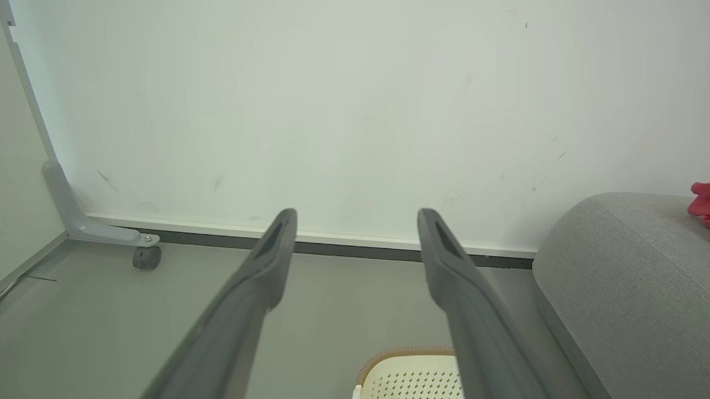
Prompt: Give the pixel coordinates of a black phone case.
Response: black phone case not found

Prompt: Where in the image do you see the seat, and how far from the camera (in millimeters)?
Response: <642, 282>, 444 mm

Prompt: At which pixel can you see the basket, and how far away, in millimeters?
Response: <410, 384>, 487 mm

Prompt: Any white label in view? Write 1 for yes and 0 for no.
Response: 0

